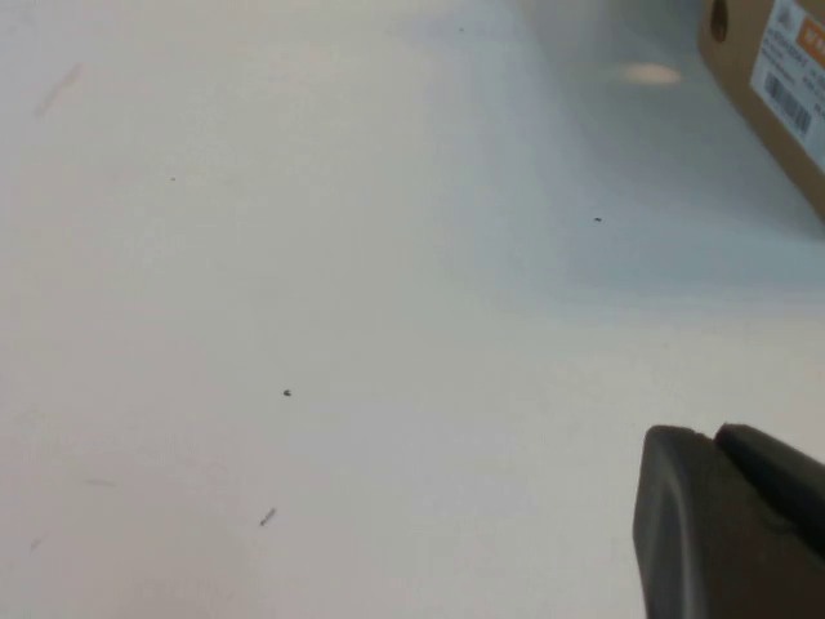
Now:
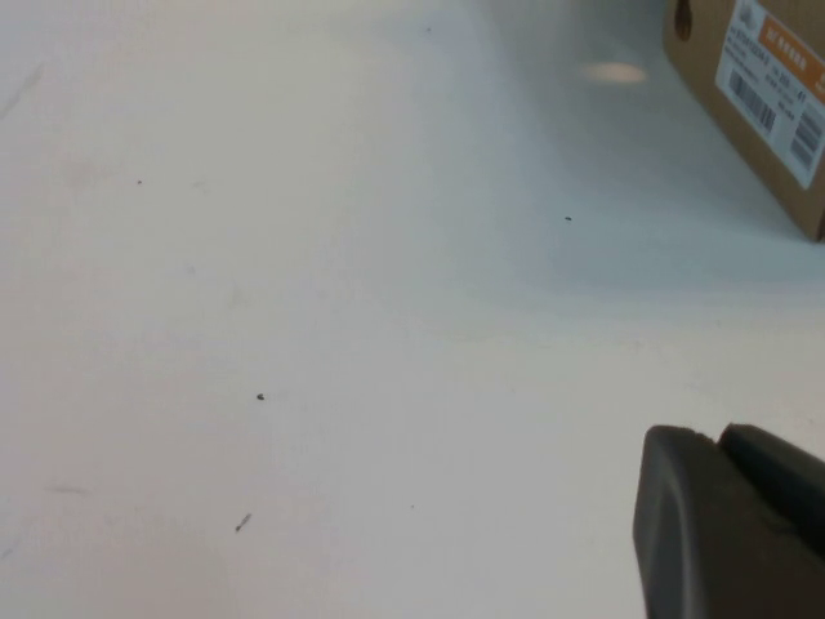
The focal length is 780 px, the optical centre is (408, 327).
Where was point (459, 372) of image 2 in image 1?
[484, 372]
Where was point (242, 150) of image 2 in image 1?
[273, 149]
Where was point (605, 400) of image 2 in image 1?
[631, 403]
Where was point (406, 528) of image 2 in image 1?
[428, 526]
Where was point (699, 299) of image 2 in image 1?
[730, 303]
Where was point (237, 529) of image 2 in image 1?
[261, 523]
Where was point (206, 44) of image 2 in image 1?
[240, 44]
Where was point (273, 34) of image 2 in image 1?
[306, 34]
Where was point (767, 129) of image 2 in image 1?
[803, 132]
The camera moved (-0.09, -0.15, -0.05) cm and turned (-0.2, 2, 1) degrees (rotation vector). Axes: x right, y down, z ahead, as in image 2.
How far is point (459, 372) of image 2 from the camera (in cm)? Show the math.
In image 1: (484, 372)
Lens distortion: small
Corrected for the turn = (484, 372) rotated by (0.2, -2, -1) degrees = (457, 368)
Shift in y = 368 - 372 = -4 px, too small to triangulate
Depth by eye ≈ 28.9 cm
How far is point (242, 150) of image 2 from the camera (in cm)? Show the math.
In image 1: (273, 149)
Lens distortion: small
Corrected for the turn = (273, 149) rotated by (0.2, -2, -1) degrees = (242, 148)
Shift in y = 148 - 150 = -2 px, too small to triangulate
Depth by eye ≈ 40.1 cm
